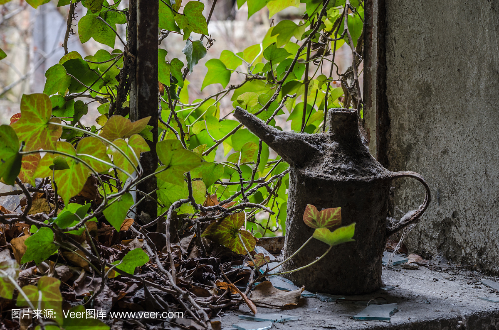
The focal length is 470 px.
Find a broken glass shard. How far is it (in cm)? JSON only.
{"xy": [269, 317], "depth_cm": 59.2}
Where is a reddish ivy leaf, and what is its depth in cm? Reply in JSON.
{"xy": [37, 123], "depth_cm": 51.8}
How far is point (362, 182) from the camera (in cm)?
65.3
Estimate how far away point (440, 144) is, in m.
0.842
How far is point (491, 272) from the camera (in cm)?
76.4
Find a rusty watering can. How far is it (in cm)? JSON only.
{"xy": [336, 187], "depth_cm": 65.3}
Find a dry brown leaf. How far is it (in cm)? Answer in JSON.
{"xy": [274, 296], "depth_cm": 63.9}
